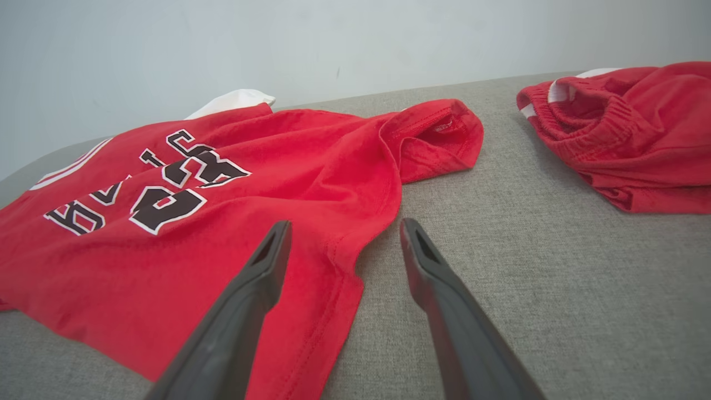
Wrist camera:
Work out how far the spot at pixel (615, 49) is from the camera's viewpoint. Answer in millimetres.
446 mm.

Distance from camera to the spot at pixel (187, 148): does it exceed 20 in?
No.

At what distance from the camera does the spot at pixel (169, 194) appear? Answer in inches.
8.5 in.

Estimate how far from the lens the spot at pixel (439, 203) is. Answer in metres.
0.189 m.

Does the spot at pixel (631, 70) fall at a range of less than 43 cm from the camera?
Yes.

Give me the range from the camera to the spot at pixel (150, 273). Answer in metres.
0.178 m.

